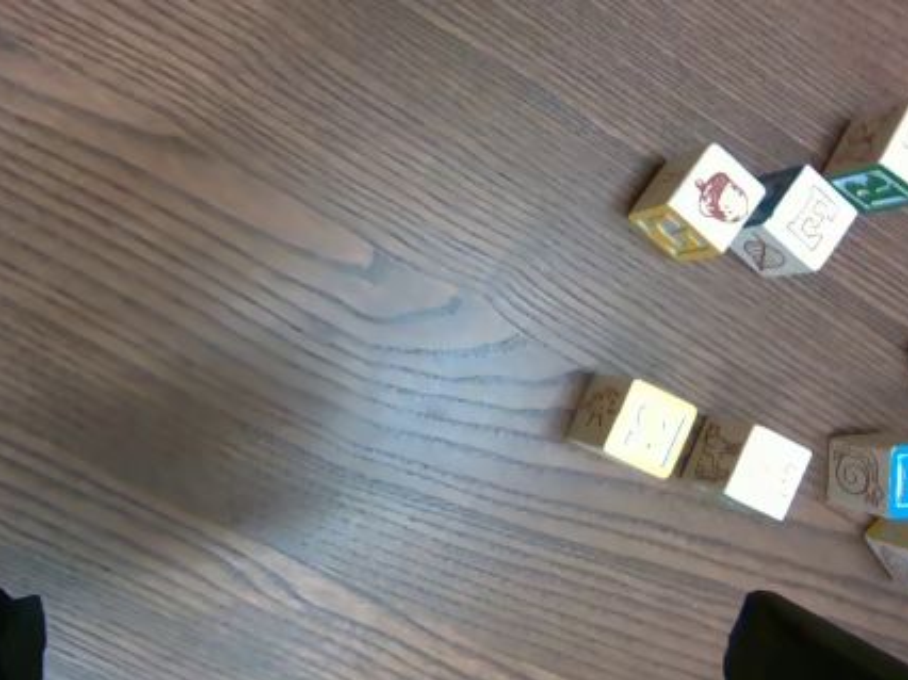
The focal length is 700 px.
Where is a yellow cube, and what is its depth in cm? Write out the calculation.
Pixel: (634, 423)
Edge pixels: (583, 401), (684, 443)
Size in pixels = sqrt((684 - 583)^2 + (443 - 401)^2) = 109 px
Real size: about 4.0 cm
Depth = focal length * real size / size in pixels = 700 * 4.0 / 109 = 25.7 cm
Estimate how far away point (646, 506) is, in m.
0.30
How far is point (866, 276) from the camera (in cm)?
31.1
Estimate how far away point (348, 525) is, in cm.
27.6
